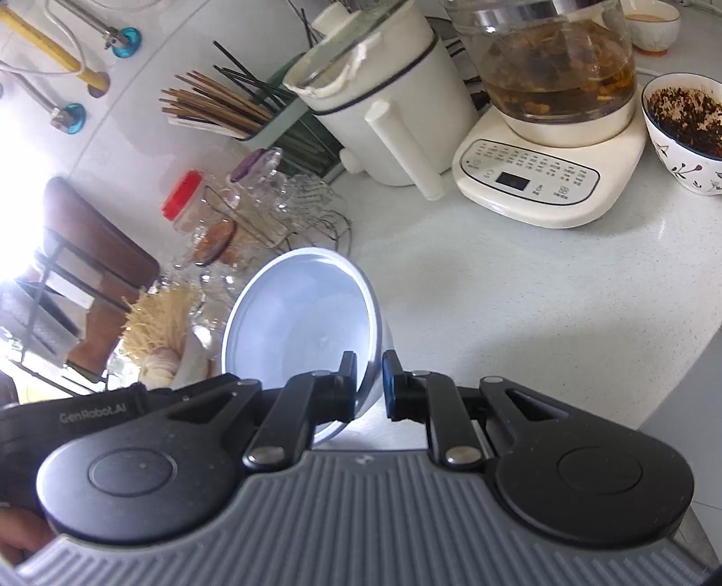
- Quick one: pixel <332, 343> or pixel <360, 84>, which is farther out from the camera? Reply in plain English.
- The farther one is pixel <360, 84>.
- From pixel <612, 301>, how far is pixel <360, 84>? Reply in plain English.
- My estimate is 11.0 inches.
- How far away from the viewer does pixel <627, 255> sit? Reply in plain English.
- The depth is 7.9 inches.
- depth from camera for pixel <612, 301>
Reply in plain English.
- Maybe 7.7 inches.
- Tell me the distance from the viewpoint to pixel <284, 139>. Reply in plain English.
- 17.1 inches, roughly.
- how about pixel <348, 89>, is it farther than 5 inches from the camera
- yes
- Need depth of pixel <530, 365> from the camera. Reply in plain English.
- 8.4 inches.
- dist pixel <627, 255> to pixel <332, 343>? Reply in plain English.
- Straight line: 9.0 inches.
